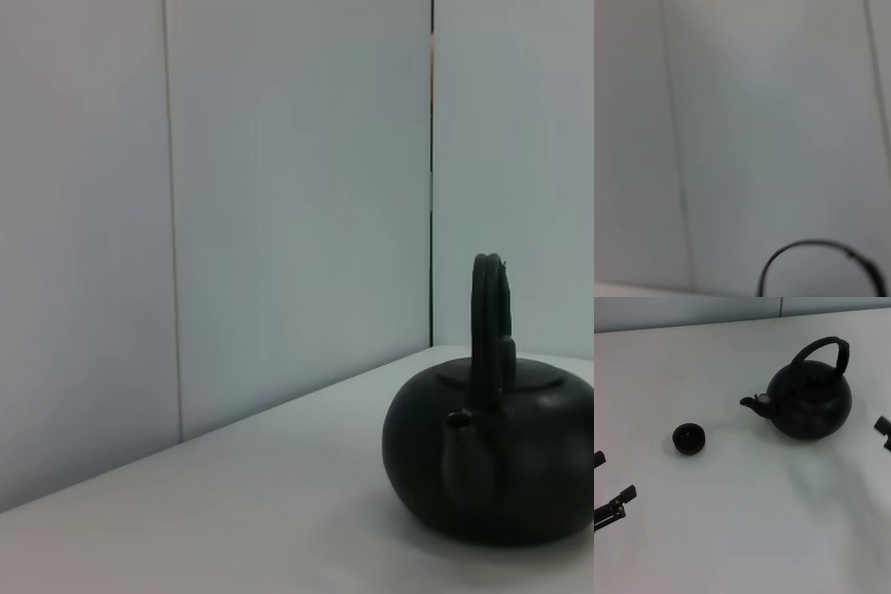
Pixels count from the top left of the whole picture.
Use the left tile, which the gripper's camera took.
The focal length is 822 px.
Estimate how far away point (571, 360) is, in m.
0.877
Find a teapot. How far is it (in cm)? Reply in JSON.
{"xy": [504, 452], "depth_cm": 41.7}
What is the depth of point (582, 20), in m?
0.820
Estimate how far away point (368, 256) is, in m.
0.846
